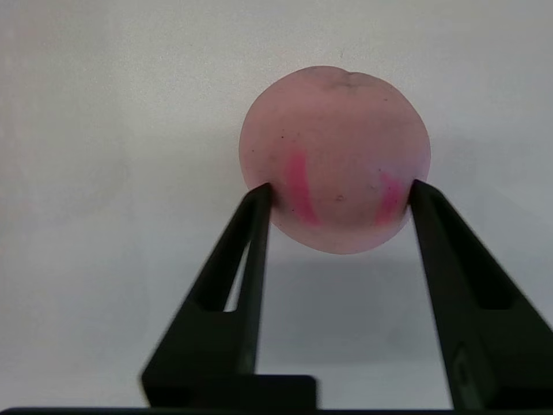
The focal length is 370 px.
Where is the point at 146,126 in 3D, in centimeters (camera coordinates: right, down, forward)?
(-5.9, -3.7, 17.7)

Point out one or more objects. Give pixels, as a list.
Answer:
- peach [333,144]

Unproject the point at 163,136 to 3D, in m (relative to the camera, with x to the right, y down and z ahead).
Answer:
(-0.052, -0.033, 0.177)

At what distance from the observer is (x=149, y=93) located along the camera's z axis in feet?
0.569

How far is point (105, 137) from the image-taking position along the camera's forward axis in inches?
7.03

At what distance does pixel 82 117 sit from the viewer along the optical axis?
177mm

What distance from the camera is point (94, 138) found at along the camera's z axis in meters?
0.179

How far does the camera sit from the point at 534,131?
0.558 ft

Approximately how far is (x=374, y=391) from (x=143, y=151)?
0.175m

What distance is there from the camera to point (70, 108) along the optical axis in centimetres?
17.7

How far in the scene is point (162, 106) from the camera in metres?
0.174

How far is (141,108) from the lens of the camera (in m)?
0.175
